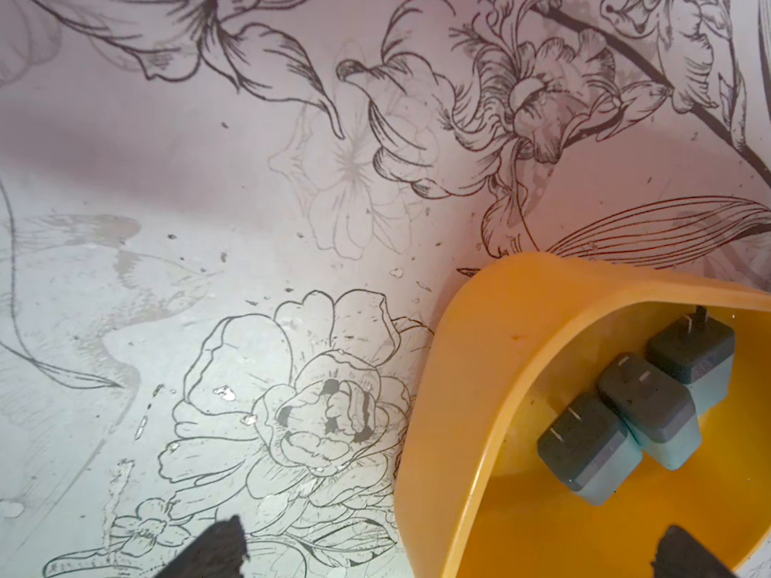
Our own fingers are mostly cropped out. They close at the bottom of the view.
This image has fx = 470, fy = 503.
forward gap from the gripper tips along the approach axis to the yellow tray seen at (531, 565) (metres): 0.09
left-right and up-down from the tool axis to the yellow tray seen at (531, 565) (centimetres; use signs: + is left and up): [-4, -13]
